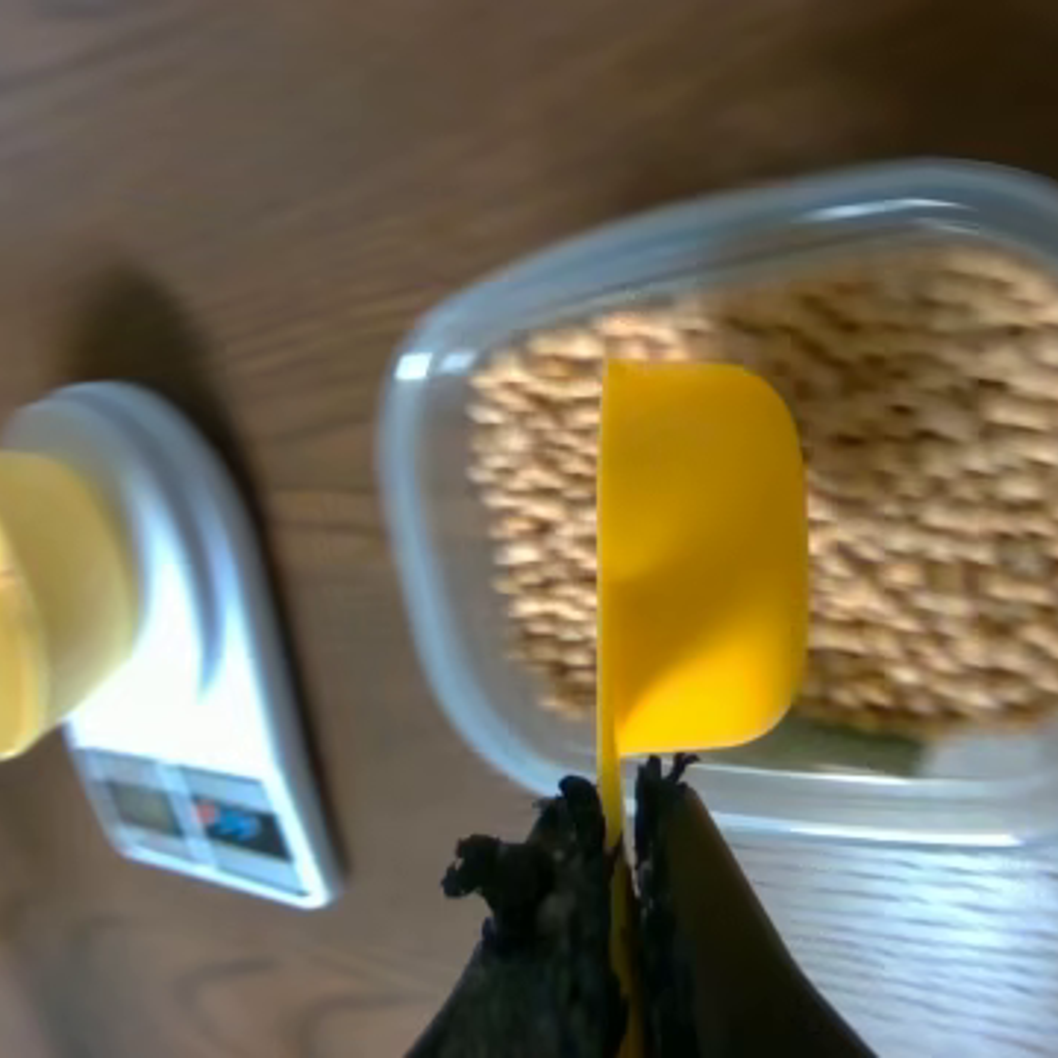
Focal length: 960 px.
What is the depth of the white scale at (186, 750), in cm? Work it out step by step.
Actual span ≈ 21.9 cm
Edges: (99, 382), (222, 882)
Span in the image = √((222 - 99)² + (882 - 382)²) = 515 px
Distance from the camera = focal length × actual span / span in the image = 960 × 21.9 / 515 = 40.8 cm
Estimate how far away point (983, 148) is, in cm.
20.4
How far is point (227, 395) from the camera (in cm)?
36.1
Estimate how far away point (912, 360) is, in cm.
17.2
